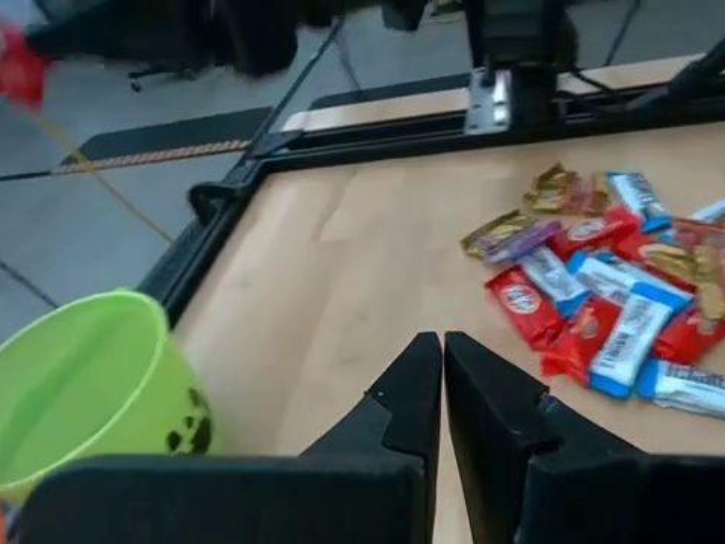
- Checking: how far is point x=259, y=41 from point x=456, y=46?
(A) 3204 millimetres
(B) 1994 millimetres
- (A) 3204 millimetres
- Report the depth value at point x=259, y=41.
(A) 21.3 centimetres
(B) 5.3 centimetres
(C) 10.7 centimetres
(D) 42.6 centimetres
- (A) 21.3 centimetres
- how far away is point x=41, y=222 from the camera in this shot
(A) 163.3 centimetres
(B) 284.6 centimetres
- (B) 284.6 centimetres
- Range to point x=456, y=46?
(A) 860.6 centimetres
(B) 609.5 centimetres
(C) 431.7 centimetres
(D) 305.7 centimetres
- (D) 305.7 centimetres
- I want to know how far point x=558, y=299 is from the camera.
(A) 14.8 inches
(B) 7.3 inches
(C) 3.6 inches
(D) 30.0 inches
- (A) 14.8 inches
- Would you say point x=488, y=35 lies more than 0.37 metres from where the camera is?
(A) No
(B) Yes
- (B) Yes
